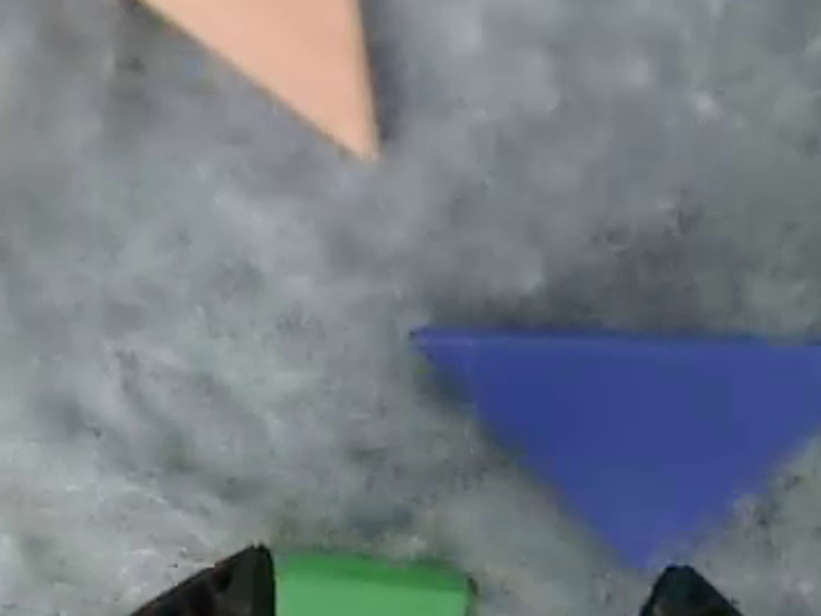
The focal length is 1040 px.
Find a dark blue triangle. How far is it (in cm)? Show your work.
Pixel: (651, 432)
Edge pixels: (654, 564), (663, 338)
Apparent span = sqrt((663 - 654)**2 + (564 - 338)**2) = 226 px
Real span ~ 3.3 cm
Distance = focal length * real span / apparent span = 1040 * 3.3 / 226 = 15.2 cm
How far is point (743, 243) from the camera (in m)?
0.145
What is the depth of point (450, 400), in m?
0.153
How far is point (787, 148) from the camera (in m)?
0.141
